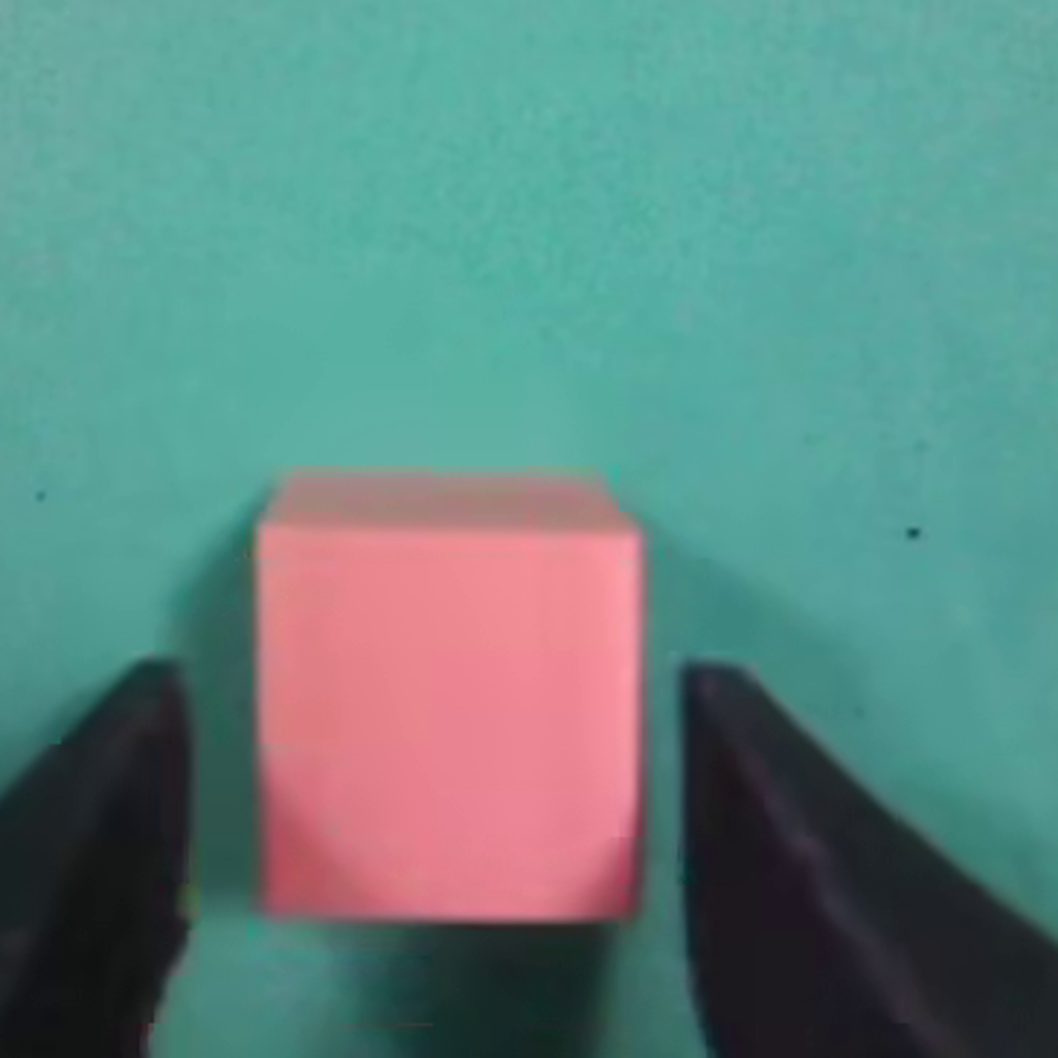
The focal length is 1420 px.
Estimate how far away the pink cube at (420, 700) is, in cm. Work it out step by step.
Actual span ≈ 3.2 cm
Edge pixels: (254, 700), (643, 700)
Span in pixels = 643 - 254 = 389 px
Distance from the camera = focal length · actual span / span in pixels = 1420 · 3.2 / 389 = 11.7 cm
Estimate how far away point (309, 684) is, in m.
0.118
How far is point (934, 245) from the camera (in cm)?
14.6
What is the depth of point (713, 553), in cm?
14.8
